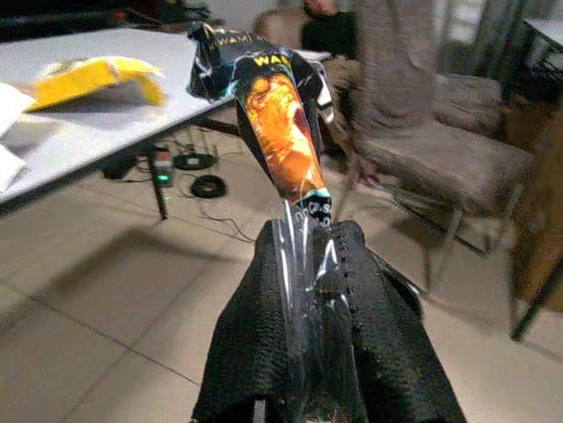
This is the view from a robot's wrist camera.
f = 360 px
how far is it the point at (391, 58) to the wrapper at (281, 122)
Measure in inches.
approx. 45.5 inches

Compute the depth difference, the point at (387, 80) minus the point at (268, 70). Measure in inches.
approx. 39.9 inches

Checking: how far is the wrapper at (281, 122) from my camera right now in inches?
approx. 4.8 inches

the depth at the point at (497, 329) in inches?
approx. 41.3 inches

